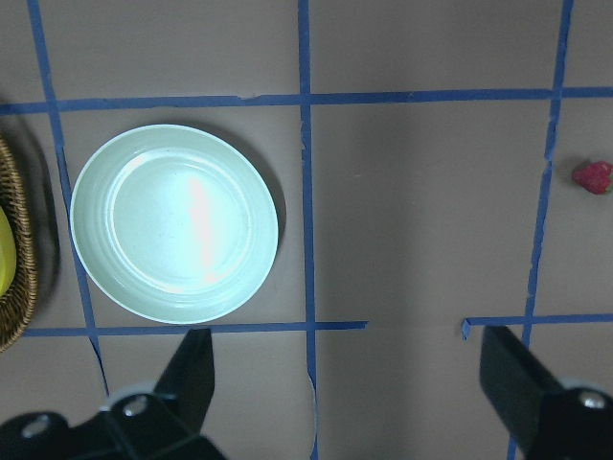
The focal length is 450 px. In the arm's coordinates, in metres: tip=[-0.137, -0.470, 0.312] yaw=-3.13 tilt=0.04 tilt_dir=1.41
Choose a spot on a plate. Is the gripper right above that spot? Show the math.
Plate: pixel (175, 227)
Where the gripper would land: (334, 195)
Gap right in the image ≈ -0.159 m
Gap up in the image ≈ -0.028 m
Image right, in the arm's axes = (cos(yaw), sin(yaw)) = (cos(-3.13), sin(-3.13)) = (-1.000, -0.012)
Image up, in the arm's axes = (-sin(yaw), cos(yaw)) = (0.012, -1.000)
Move = gap right × image right + gap up × image up = -0.159 × (-1.000, -0.012) + (-0.028) × (0.012, -1.000) = (0.159, 0.030) m
Goal = tip + move = (-0.137, -0.470) + (0.159, 0.030) = (0.022, -0.440) m
Length of the move = √(0.159² + 0.030²) = 0.162 m
Lined up (within 0.02 m)? 0.162 ≥ 0.02, so no
